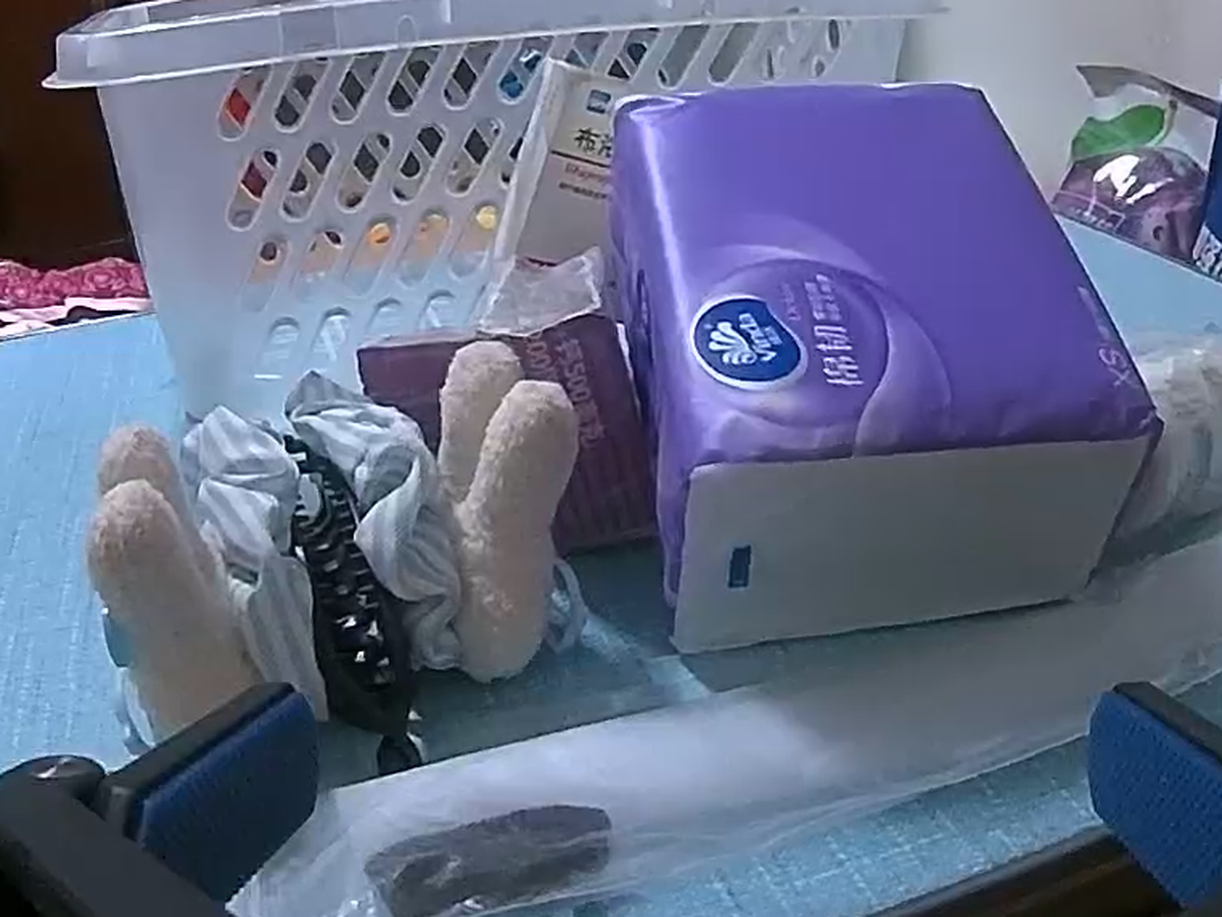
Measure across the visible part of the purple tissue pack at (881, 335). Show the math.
Actual size ≈ 13.0 cm
Opposite edges: (846, 86), (921, 620)
Size in the image = √((921 − 846)² + (620 − 86)²) = 539 px
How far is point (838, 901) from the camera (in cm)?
19.3
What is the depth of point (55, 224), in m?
2.211
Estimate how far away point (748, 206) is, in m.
0.259
